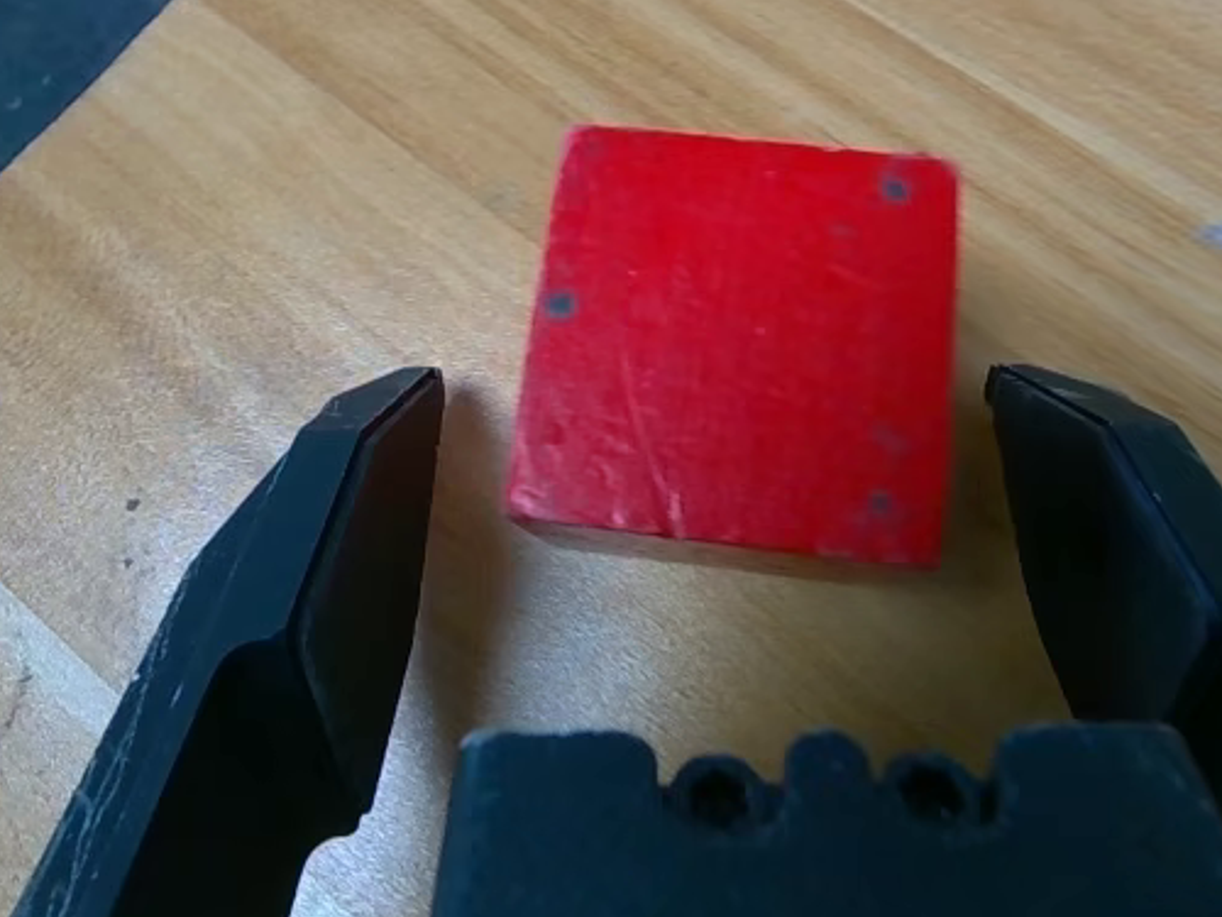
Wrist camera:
Is a red block in the frame? Write 1 for yes and 0 for no. Answer: 1
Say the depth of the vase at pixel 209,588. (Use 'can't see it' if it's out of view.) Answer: can't see it
